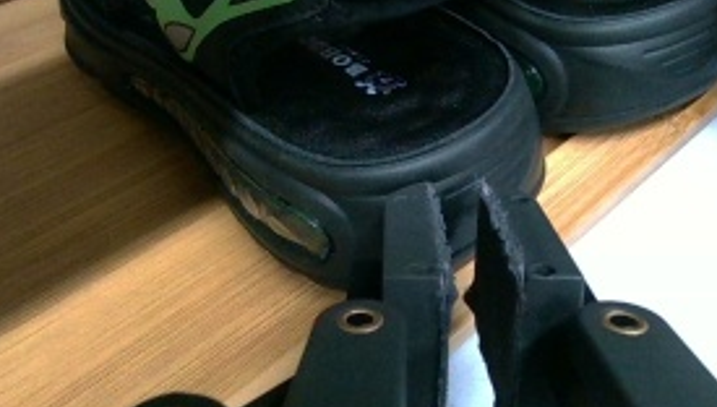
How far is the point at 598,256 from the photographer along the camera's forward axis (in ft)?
0.45

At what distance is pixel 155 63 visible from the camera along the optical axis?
0.14m

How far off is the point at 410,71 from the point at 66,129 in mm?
115

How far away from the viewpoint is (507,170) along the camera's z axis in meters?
0.10

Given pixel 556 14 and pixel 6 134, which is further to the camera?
pixel 6 134

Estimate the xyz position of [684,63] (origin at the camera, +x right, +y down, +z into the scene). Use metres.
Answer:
(0.082, -0.035, 0.134)

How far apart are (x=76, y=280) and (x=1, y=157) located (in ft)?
0.18

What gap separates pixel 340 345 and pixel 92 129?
0.454 feet

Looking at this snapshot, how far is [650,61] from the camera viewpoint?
0.13m

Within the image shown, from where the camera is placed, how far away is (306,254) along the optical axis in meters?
0.11

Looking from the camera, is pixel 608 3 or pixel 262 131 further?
pixel 608 3

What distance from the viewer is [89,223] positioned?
15.1 cm

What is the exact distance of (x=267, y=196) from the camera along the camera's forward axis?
104 millimetres

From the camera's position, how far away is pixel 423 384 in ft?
0.25

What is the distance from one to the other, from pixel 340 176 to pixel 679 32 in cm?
9.7

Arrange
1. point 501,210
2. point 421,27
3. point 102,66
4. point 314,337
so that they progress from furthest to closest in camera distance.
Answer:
1. point 102,66
2. point 421,27
3. point 501,210
4. point 314,337

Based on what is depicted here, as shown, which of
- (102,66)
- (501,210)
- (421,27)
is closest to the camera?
(501,210)

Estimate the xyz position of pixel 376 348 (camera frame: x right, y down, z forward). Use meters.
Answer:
(0.002, 0.016, 0.063)

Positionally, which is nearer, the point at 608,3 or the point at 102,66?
the point at 608,3

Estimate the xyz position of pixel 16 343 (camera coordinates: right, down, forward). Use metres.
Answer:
(-0.074, 0.031, 0.131)

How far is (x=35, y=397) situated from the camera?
0.12 m

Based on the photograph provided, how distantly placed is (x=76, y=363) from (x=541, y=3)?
13.3cm

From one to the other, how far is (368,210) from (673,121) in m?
0.10
